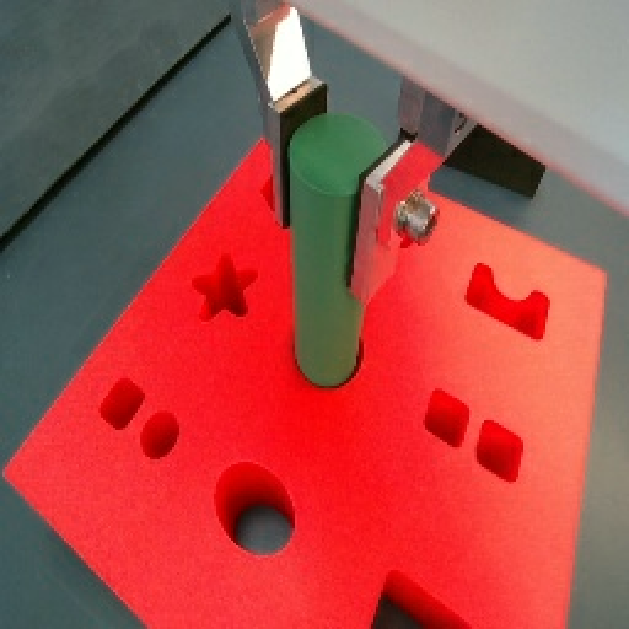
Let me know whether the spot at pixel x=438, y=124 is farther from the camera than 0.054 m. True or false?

True

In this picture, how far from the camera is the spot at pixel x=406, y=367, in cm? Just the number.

19.1

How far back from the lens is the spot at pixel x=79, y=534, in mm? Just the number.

160

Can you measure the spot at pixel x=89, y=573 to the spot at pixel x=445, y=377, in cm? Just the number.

19.8

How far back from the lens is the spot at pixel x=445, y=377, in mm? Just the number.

189

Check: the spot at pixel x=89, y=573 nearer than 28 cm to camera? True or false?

True

